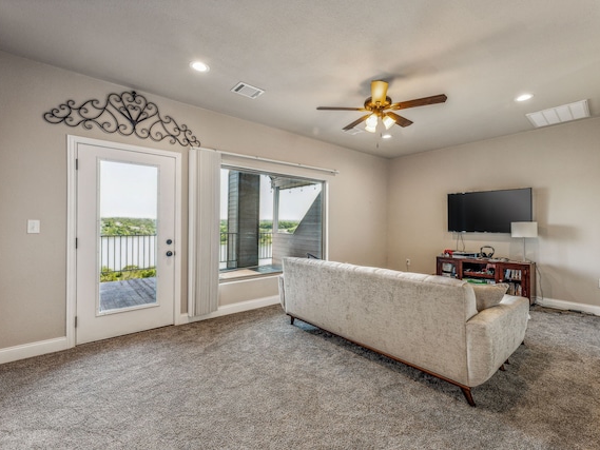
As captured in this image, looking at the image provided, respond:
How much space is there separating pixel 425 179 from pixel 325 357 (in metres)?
4.30

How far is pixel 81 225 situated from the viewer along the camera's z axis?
290cm

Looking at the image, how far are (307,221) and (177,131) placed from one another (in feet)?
8.97

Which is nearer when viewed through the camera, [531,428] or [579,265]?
[531,428]

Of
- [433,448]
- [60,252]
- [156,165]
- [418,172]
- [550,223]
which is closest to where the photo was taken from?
[433,448]

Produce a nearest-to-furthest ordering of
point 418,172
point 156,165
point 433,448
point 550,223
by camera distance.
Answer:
1. point 433,448
2. point 156,165
3. point 550,223
4. point 418,172

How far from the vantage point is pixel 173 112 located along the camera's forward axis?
3.47m

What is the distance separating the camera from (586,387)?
209 centimetres

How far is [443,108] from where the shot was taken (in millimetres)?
3528

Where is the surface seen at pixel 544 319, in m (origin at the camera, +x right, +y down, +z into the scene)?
(3.11, 1.21, 3.58)

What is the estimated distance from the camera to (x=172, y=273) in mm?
3458

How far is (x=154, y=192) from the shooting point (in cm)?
334

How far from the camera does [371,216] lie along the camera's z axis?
5.89 metres

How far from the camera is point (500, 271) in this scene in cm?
418

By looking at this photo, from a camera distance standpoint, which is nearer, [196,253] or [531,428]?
[531,428]

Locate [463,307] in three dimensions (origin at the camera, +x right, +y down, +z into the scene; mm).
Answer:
(1087, 546, 1880)

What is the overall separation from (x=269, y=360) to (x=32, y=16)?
3199mm

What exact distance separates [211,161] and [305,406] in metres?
2.90

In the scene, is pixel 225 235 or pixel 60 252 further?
pixel 225 235

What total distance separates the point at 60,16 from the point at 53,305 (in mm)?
2434

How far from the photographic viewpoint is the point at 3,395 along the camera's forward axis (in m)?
2.06

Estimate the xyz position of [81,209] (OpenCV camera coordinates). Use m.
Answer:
(-2.16, -0.16, 2.90)

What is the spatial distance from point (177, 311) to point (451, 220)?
462 centimetres
